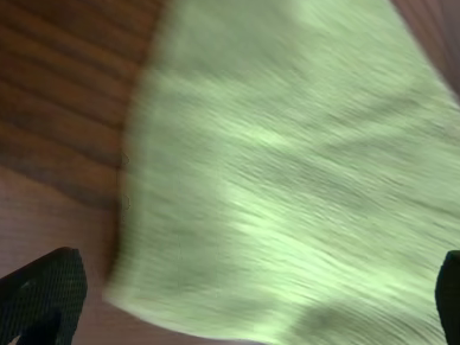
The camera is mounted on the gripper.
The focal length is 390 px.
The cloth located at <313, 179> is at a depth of 25.6 cm.
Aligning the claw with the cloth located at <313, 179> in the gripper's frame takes 3.8 cm right and 6.9 cm down.
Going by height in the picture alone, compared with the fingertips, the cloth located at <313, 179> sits higher.
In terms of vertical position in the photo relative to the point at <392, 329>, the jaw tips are further up.
